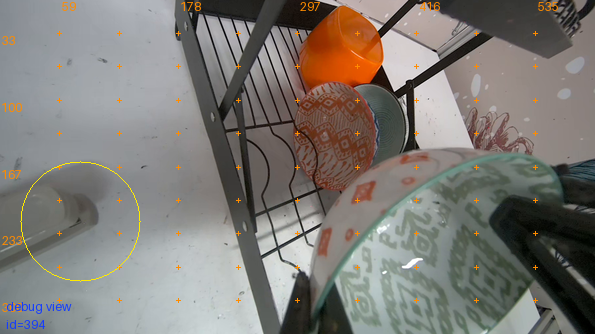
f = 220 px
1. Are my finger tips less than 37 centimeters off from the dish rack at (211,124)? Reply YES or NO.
YES
